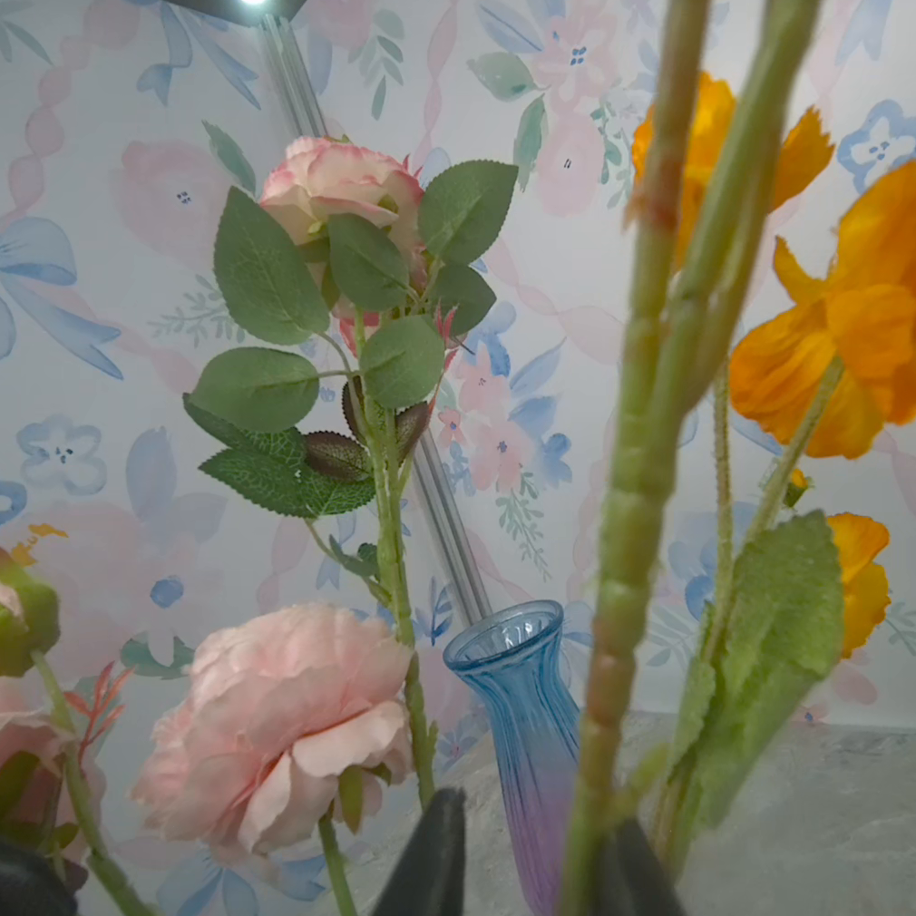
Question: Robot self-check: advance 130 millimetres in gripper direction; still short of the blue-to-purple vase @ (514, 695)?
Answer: Yes.

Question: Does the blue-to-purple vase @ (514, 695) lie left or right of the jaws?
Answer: left

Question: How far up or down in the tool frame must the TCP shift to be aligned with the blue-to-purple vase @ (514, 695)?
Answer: Down: 259 millimetres.

